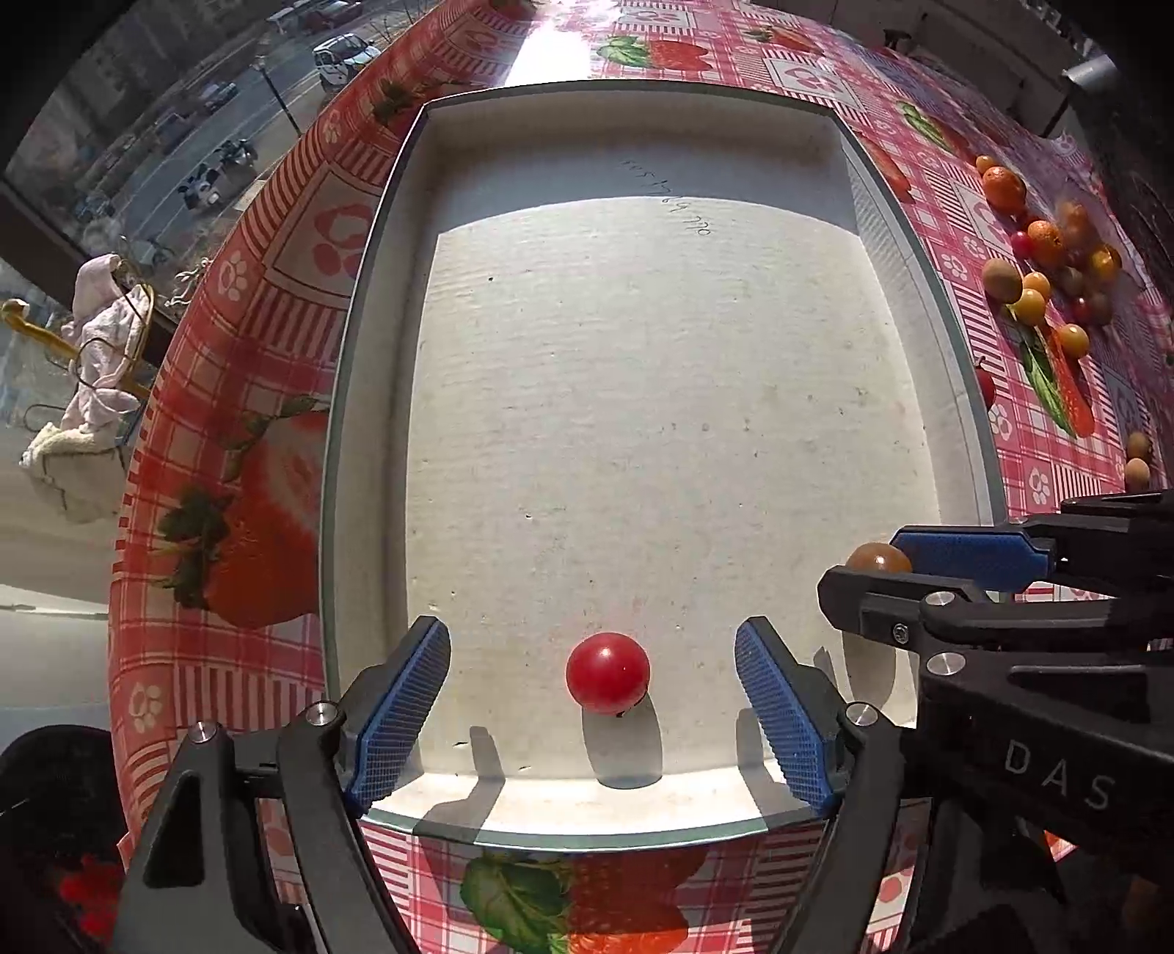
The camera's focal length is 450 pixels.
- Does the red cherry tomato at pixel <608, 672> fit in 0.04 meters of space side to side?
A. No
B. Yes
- B. Yes
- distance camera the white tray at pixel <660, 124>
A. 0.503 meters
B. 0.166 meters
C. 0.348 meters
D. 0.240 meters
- B. 0.166 meters
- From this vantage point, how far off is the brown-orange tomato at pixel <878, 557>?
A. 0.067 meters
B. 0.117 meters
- B. 0.117 meters
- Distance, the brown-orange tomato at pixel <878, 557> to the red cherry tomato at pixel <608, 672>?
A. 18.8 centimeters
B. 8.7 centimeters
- B. 8.7 centimeters
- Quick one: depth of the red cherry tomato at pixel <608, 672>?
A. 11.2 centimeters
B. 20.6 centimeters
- A. 11.2 centimeters
